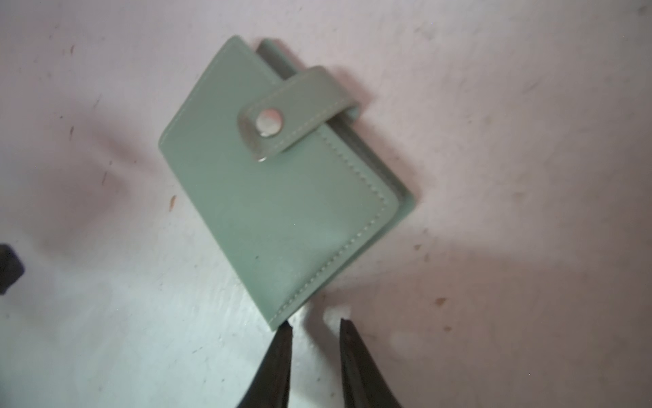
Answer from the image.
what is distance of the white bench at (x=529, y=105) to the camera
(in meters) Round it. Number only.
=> 0.08
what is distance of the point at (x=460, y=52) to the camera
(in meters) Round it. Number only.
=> 0.09
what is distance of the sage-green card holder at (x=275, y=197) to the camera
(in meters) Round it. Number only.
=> 0.09
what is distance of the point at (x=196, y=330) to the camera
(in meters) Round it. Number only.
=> 0.13
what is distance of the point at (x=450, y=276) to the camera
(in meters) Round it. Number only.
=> 0.09
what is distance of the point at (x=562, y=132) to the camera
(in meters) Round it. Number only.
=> 0.08
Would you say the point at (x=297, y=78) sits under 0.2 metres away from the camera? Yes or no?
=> Yes.
